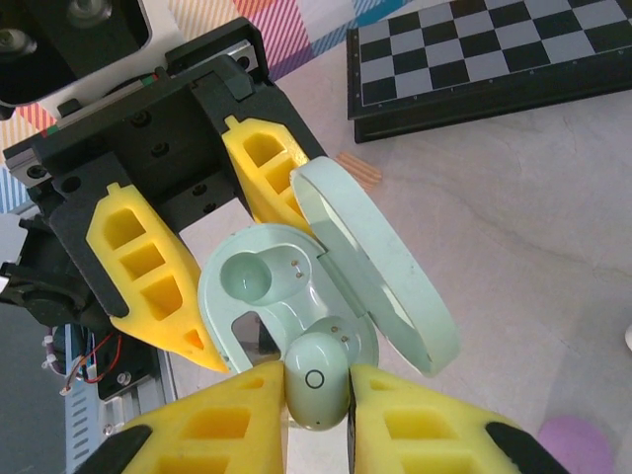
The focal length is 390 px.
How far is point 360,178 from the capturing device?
44.0 centimetres

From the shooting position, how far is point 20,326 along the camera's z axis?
20.14 inches

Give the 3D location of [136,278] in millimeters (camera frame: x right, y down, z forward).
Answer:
(-50, 12, 110)

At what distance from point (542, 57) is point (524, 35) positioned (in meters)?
0.044

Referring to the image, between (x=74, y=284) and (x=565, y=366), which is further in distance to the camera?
(x=74, y=284)

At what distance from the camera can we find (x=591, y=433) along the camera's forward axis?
0.841ft

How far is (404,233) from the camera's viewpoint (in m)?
0.402

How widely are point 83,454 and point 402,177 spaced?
0.444 metres

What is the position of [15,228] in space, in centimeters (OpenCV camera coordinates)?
(-26.0, -0.9, 33.8)

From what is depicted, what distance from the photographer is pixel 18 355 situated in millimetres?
486

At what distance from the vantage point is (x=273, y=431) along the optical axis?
0.064 metres

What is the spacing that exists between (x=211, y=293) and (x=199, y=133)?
6.7 centimetres

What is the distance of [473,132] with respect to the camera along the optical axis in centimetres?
43.7

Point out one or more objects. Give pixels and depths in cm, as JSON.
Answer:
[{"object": "pale green earbud", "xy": [316, 380], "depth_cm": 8.2}]

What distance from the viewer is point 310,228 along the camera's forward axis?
118 mm

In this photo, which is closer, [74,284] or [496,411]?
[496,411]

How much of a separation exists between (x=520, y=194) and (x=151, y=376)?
42.3 cm

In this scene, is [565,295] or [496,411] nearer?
[496,411]
